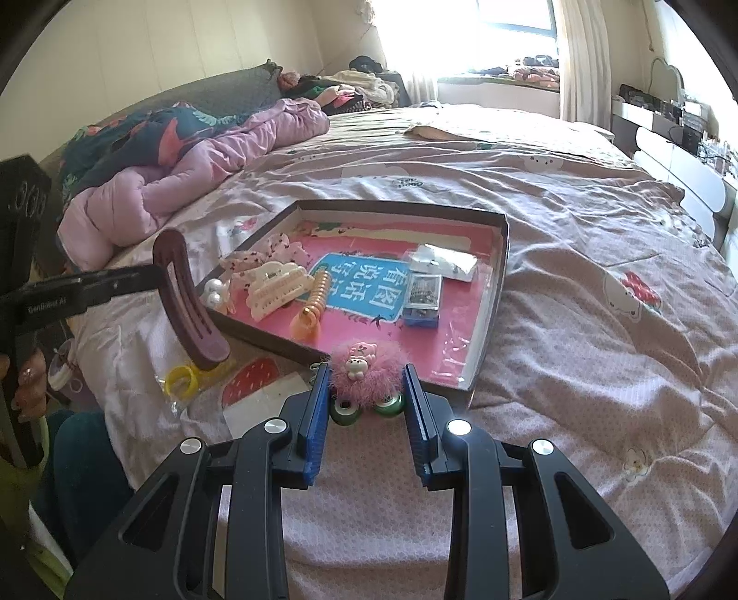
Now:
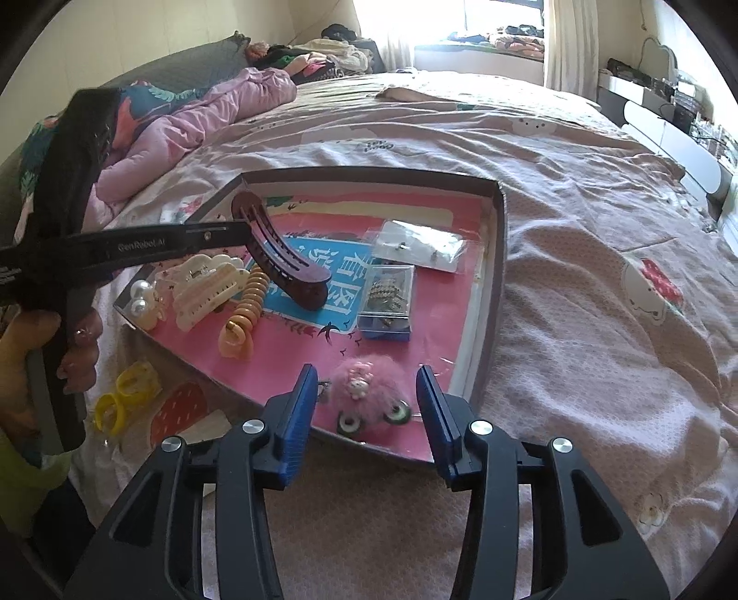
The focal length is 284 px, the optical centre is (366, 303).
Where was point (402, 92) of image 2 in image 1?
[428, 130]
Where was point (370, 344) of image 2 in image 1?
[409, 329]
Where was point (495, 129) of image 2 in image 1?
[509, 167]
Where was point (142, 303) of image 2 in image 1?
[216, 296]
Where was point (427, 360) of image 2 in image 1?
[450, 340]
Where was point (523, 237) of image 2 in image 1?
[523, 257]
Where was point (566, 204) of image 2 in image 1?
[562, 231]
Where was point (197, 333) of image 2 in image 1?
[268, 322]
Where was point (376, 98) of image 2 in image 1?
[405, 135]
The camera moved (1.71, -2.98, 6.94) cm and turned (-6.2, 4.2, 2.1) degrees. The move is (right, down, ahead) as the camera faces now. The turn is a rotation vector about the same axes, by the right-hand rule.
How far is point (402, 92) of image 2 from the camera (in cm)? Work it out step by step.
In image 1: (428, 130)
Lens distortion: too large to triangulate
Depth ≈ 62.6 cm
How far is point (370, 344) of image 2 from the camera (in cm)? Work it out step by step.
In image 1: (409, 329)
Lens distortion: small
Without the rotation = (409, 329) rotated by (6.2, -4.2, -2.1) degrees = (388, 297)
Shift in y = 297 − 344 = -47 px
Pixels from centre = 297 − 303 = -6 px
Depth = (focal length × move down − pixels from centre × move ahead) ÷ shift = (284 × (-2.98) − (-6) × 6.94) ÷ (-47) = (-846.32 − (-41.64)) ÷ (-47) = -804.68 ÷ (-47) = 17.1 cm
